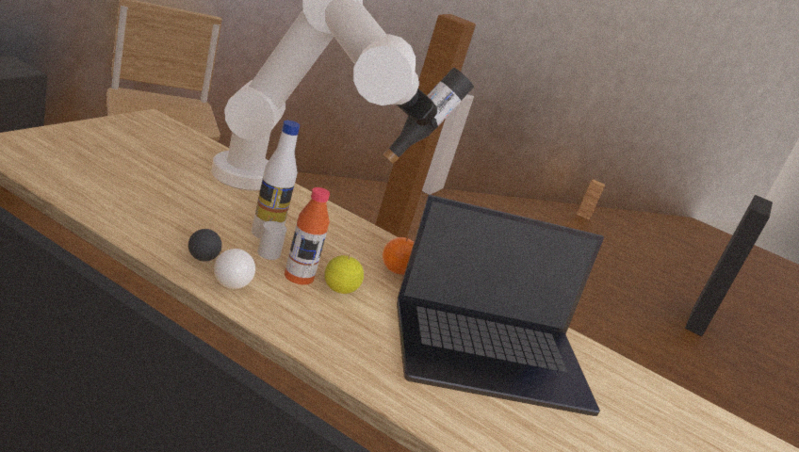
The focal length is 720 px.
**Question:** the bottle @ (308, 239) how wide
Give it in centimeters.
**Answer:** Approx. 5 cm

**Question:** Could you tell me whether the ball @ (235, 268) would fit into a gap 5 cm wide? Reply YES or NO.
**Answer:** NO

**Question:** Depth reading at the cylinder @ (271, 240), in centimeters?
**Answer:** Approx. 130 cm

